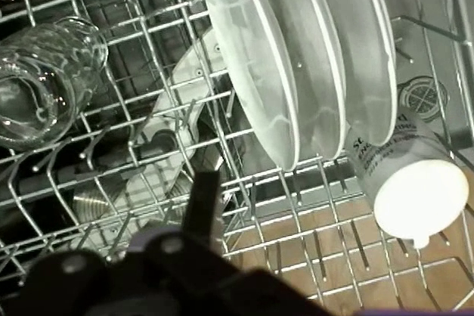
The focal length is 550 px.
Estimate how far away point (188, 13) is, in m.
0.523
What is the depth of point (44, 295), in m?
0.099
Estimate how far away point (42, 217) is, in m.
0.569
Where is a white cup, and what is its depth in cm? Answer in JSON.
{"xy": [414, 184], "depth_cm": 44.8}
